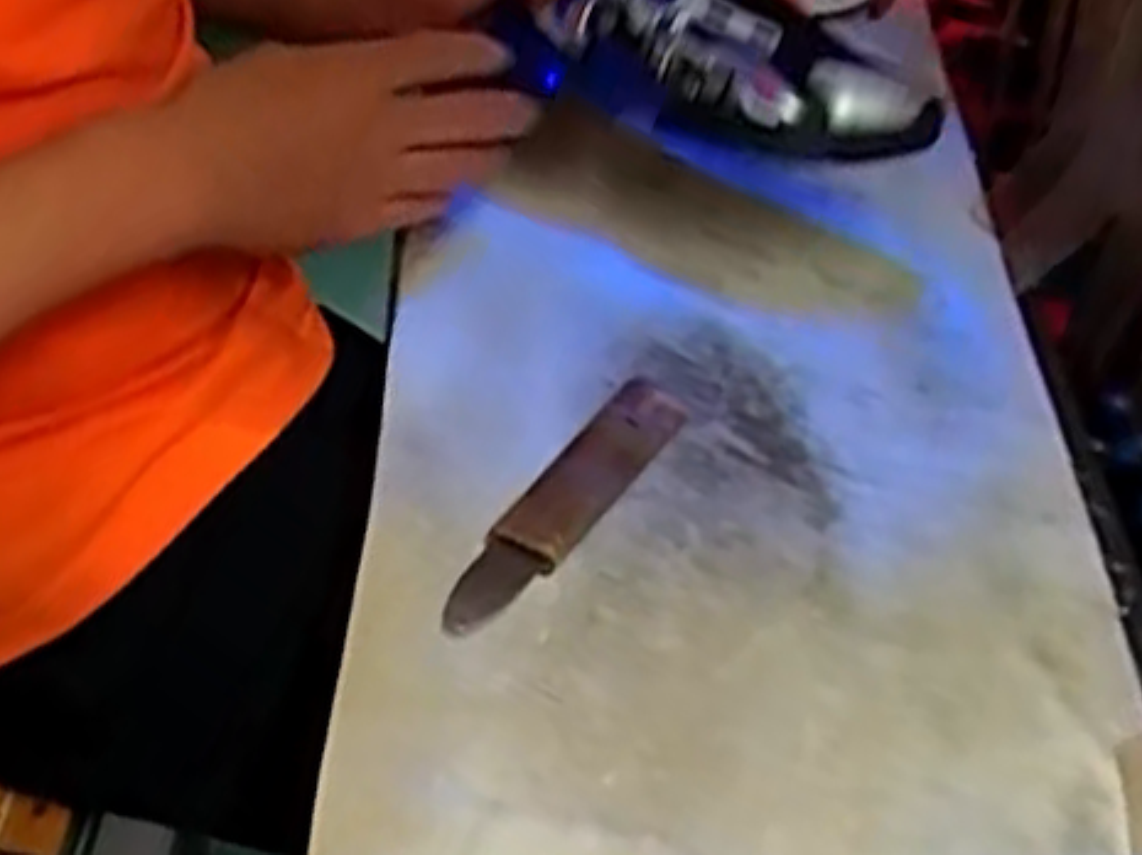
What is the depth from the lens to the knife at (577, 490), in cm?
60.4
